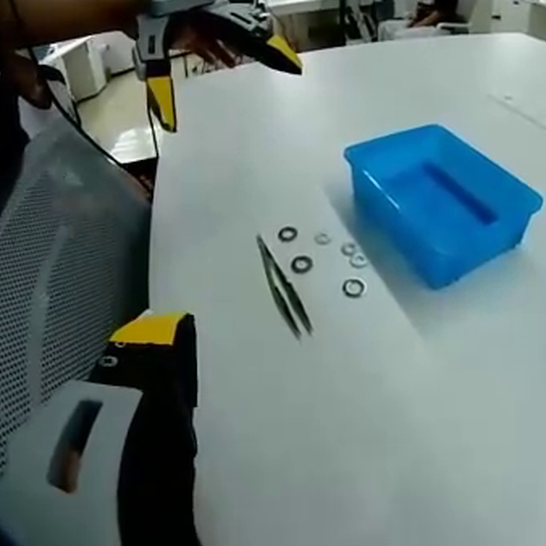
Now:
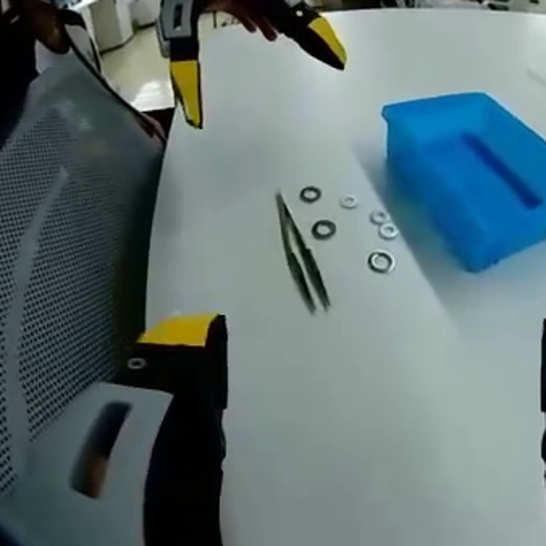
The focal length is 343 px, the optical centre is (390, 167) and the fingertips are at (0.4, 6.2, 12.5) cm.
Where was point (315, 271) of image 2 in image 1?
[296, 301]
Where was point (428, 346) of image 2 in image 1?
[401, 358]
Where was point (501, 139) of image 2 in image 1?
[457, 166]
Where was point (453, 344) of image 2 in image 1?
[423, 359]
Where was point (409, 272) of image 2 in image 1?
[379, 294]
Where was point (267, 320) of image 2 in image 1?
[256, 347]
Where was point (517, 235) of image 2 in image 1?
[475, 252]
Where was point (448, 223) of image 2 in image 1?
[411, 248]
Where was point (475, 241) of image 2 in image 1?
[436, 262]
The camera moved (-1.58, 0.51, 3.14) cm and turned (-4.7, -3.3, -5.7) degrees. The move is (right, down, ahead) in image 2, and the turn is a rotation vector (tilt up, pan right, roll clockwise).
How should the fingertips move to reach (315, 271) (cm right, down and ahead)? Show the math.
Same point in image 1: (296, 301)
Lens distortion: too large to triangulate
Depth by eye ≈ 23.1 cm
Right of the camera ≈ -5.4 cm
Down from the camera ≈ 7.4 cm
Offset = (right, down, depth) - fingertips = (-5.4, 7.4, 23.1) - (0.4, 6.2, 12.5) = (-5.8, 1.2, 10.6) cm
Between the fingers? no
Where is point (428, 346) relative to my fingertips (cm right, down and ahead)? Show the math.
Same point in image 1: (401, 358)
Lens distortion: too large to triangulate
Depth by eye ≈ 19.2 cm
Right of the camera ≈ 2.4 cm
Down from the camera ≈ 11.2 cm
Offset = (right, down, depth) - fingertips = (2.4, 11.2, 19.2) - (0.4, 6.2, 12.5) = (2.0, 5.0, 6.7) cm
Between the fingers? no
